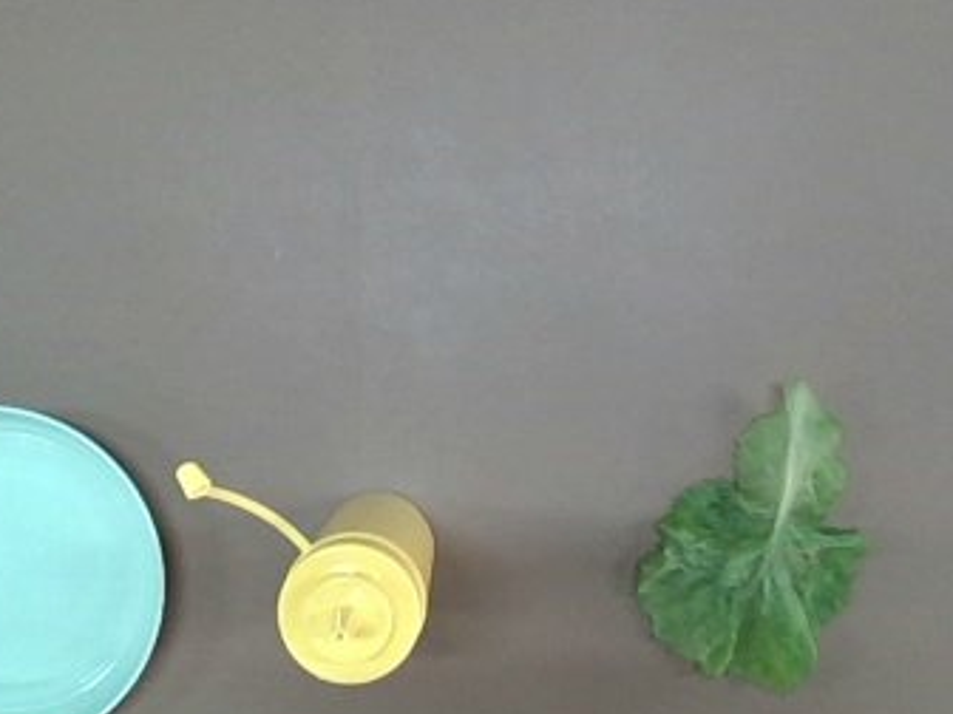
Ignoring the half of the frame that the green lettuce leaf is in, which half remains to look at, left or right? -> Left.
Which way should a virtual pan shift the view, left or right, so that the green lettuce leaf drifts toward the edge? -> Left.
